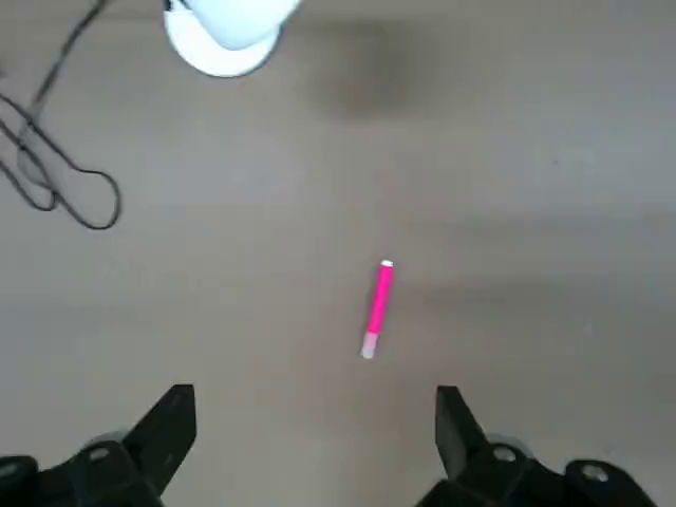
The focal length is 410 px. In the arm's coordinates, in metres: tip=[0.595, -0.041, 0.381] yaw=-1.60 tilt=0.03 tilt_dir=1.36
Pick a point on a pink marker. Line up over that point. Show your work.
Pink marker: at (386, 269)
Where the gripper would land: (347, 262)
Offset right in the image: about 0.050 m
Offset up in the image: about -0.008 m
Image right, in the arm's axes = (cos(yaw), sin(yaw)) = (cos(-1.60), sin(-1.60)) = (-0.029, -1.000)
Image up, in the arm's axes = (-sin(yaw), cos(yaw)) = (1.000, -0.029)
Move = offset right * image right + offset up * image up = 0.050 * (-0.029, -1.000) + (-0.008) * (1.000, -0.029) = (-0.009, -0.050) m
New position = tip + move = (0.595, -0.041) + (-0.009, -0.050) = (0.586, -0.091) m
Length of the move = sqrt((-0.009)^2 + (-0.050)^2) = 0.051 m
Lined up to begin with (within 0.02 m)? 0.051 >= 0.02, so no
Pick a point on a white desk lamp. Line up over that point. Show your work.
White desk lamp: at (226, 37)
Where the gripper would land: (347, 262)
Offset right in the image: about -0.067 m
Offset up in the image: about 0.177 m
Image right, in the arm's axes = (cos(yaw), sin(yaw)) = (cos(-1.60), sin(-1.60)) = (-0.029, -1.000)
Image up, in the arm's axes = (-sin(yaw), cos(yaw)) = (1.000, -0.029)
Move = offset right * image right + offset up * image up = -0.067 * (-0.029, -1.000) + 0.177 * (1.000, -0.029) = (0.179, 0.062) m
New position = tip + move = (0.595, -0.041) + (0.179, 0.062) = (0.774, 0.021) m
Length of the move = sqrt(0.179^2 + 0.062^2) = 0.189 m
Lined up to begin with (within 0.02 m)? 0.189 >= 0.02, so no
